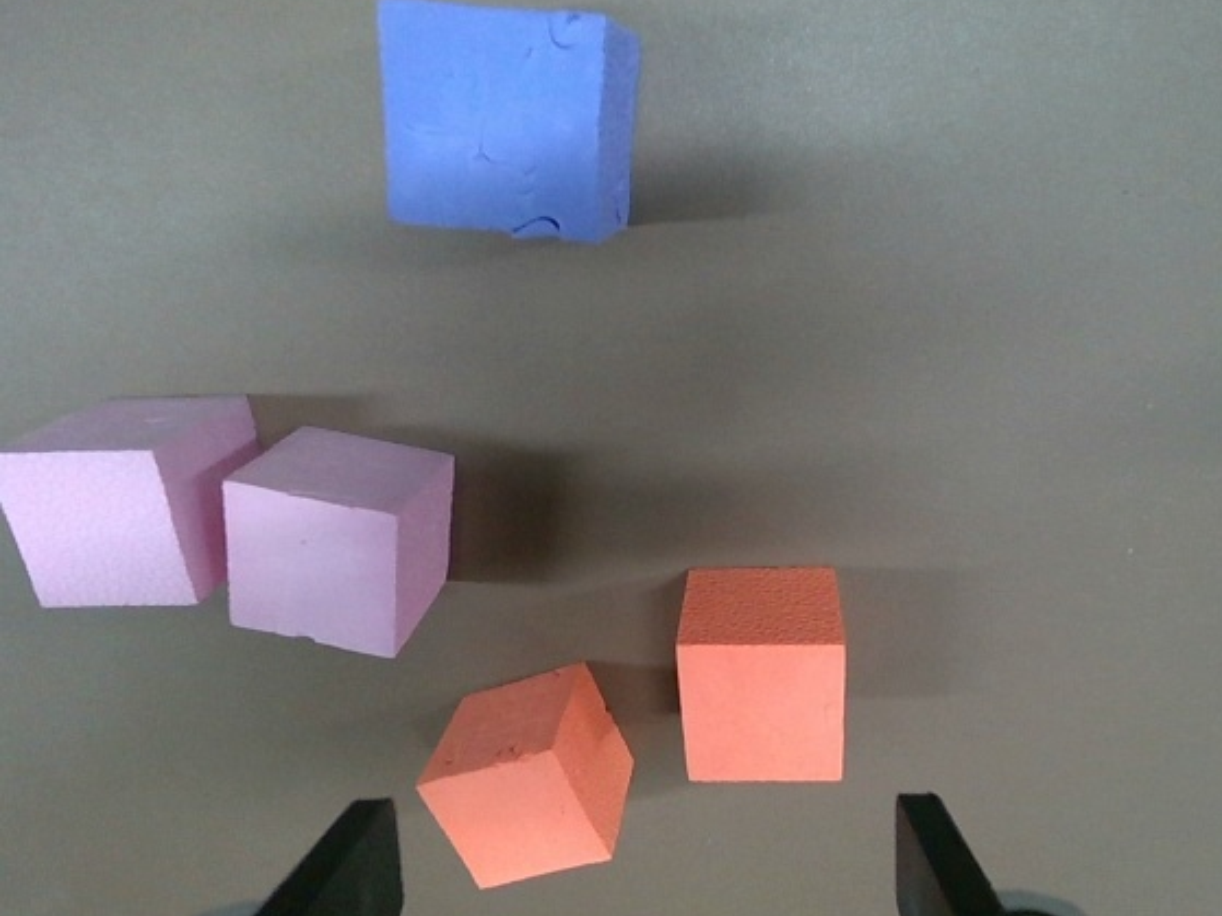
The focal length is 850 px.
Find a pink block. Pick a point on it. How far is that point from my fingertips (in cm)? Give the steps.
Where the fingertips would meet: pixel (648, 807), depth ≈ 16.4 cm
Pink block: pixel (342, 517), depth ≈ 28.5 cm
Forward = object depth - fingertip depth = 28.5 - 16.4 = 12.1 cm
Right of the fingertips ≈ -11.2 cm
Down from the fingertips ≈ -5.4 cm
Distance = √(forward² + right² + down²) = √(12.1² + (-11.2)² + (-5.4)²) = 17.3 cm
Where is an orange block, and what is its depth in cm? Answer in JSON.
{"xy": [527, 779], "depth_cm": 32.7}
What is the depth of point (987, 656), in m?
0.359
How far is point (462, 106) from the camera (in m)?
0.232
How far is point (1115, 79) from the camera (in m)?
0.270
